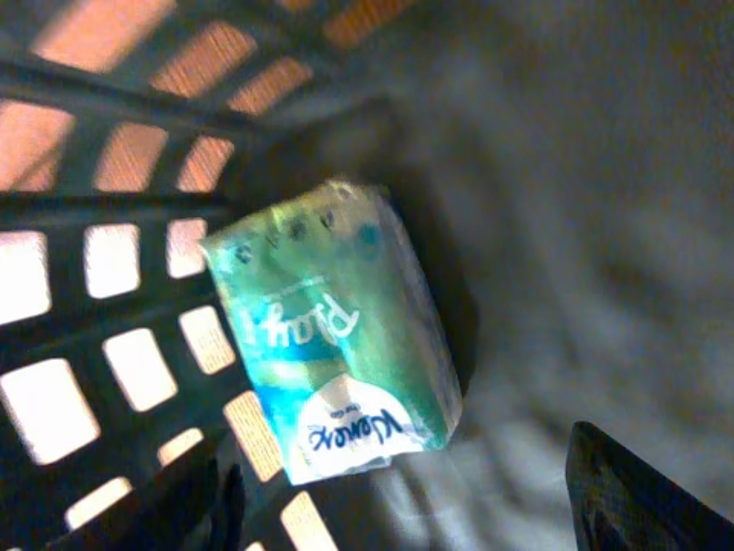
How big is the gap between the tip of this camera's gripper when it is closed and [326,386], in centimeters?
4.1

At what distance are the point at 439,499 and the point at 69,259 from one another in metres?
0.13

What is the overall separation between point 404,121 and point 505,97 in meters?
0.03

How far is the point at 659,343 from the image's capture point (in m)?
0.12

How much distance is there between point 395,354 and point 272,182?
0.07m

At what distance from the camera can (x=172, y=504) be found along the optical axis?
0.233 feet

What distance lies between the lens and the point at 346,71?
0.13m

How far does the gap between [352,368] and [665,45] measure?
10.9 cm

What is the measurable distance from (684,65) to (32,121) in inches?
5.45

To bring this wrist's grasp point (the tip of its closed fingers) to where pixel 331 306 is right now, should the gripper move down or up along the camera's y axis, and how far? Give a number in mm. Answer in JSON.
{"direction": "up", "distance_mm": 26}

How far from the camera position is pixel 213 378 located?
0.15 metres

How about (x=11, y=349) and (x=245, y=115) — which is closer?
(x=11, y=349)

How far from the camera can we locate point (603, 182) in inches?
4.81

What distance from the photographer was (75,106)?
100 millimetres

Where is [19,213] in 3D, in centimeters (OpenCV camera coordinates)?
(-7.0, -1.3, 10.6)

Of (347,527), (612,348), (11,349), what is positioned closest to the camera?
(11,349)

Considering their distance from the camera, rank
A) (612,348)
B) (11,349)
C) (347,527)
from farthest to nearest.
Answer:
1. (347,527)
2. (612,348)
3. (11,349)

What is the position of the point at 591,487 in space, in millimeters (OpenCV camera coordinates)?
(38, 36, 80)

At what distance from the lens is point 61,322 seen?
0.12 meters

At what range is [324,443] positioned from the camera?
0.14 meters

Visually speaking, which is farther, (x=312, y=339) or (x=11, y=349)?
(x=312, y=339)

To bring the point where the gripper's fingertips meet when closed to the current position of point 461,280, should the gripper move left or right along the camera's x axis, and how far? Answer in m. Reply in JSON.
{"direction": "right", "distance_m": 0.021}

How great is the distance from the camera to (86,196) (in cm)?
11.7

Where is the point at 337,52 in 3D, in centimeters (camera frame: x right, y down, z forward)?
(-0.7, -5.4, 12.2)

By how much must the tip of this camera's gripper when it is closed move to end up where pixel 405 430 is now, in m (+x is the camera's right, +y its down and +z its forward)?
(0.003, 0.006, 0.033)

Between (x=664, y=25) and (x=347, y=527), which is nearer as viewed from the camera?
(x=664, y=25)
